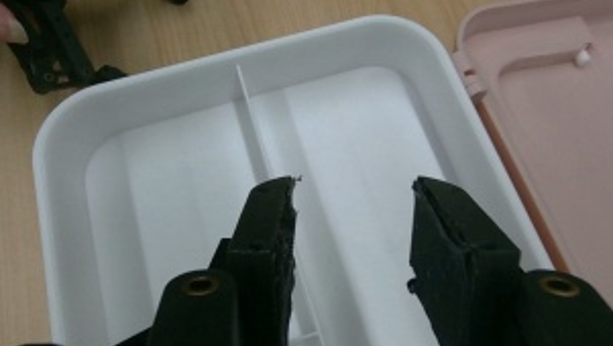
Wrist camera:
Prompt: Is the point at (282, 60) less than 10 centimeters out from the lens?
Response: nope

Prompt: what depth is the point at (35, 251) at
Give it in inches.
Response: 10.9

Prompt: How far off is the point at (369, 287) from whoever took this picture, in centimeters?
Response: 16.6

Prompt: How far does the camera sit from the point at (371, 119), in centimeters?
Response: 19.0

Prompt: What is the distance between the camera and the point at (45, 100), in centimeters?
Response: 31.5

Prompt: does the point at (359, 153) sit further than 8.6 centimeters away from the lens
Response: yep

